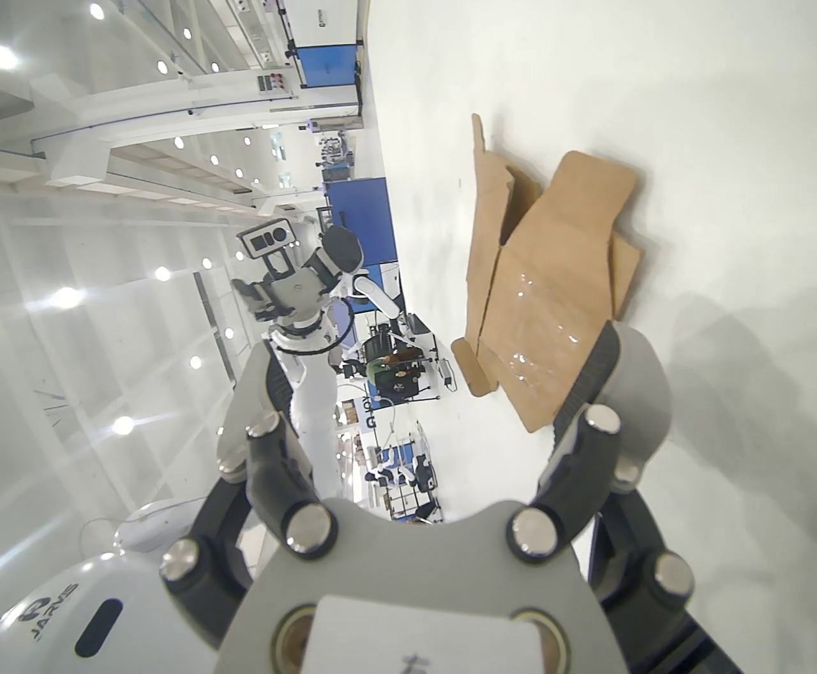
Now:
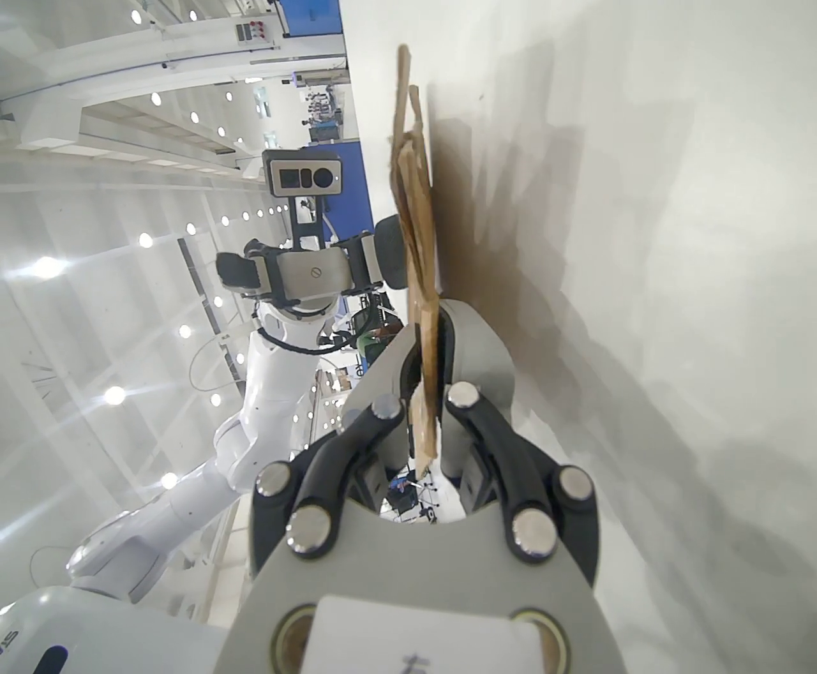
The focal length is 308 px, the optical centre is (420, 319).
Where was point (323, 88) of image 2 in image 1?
[335, 133]
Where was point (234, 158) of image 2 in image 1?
[250, 197]
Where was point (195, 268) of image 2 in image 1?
[209, 300]
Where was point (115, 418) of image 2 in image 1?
[122, 449]
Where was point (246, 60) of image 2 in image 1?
[266, 109]
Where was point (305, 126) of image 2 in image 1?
[318, 168]
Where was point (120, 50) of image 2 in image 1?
[148, 98]
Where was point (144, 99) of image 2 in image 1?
[168, 143]
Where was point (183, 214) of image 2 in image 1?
[200, 249]
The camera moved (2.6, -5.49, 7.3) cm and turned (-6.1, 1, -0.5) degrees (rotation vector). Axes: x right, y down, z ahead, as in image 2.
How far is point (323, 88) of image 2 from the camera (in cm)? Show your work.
In image 1: (335, 133)
Lens distortion: too large to triangulate
Depth by eye: about 610.0 cm
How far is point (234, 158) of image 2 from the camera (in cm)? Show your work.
In image 1: (250, 197)
Lens distortion: too large to triangulate
Depth by eye: about 659.1 cm
